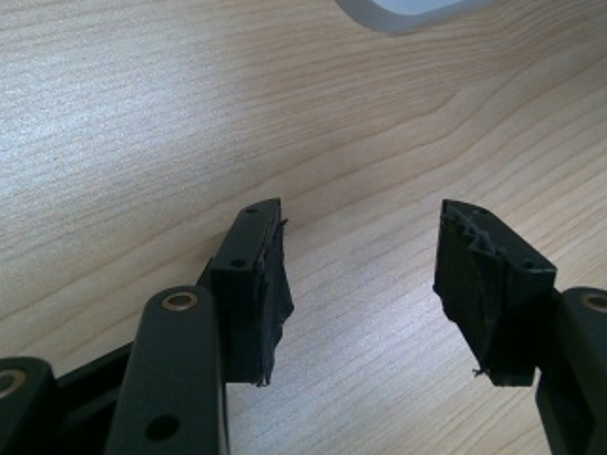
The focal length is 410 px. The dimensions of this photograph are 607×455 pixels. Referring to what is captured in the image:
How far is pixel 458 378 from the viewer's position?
15.0 cm

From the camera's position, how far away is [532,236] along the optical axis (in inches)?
6.34

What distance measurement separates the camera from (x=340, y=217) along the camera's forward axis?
0.429 feet

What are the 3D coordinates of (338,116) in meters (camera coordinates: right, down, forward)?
(0.011, -0.035, 0.129)

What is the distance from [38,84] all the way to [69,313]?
0.185 feet

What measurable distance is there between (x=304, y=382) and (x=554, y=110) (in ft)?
0.475

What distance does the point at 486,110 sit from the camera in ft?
0.494

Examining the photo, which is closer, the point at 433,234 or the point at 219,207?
the point at 219,207

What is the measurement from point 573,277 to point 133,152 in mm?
177

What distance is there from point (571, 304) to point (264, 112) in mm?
91

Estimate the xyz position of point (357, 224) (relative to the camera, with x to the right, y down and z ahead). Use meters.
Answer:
(0.018, -0.001, 0.133)

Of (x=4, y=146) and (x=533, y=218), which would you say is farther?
(x=533, y=218)

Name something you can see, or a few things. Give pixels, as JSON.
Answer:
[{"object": "rack", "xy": [403, 10]}]

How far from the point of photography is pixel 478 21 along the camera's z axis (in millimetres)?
148

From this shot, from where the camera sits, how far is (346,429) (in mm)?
134

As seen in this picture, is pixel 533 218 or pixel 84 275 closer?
pixel 84 275

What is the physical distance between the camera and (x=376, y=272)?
136mm

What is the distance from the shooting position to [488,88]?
0.150m
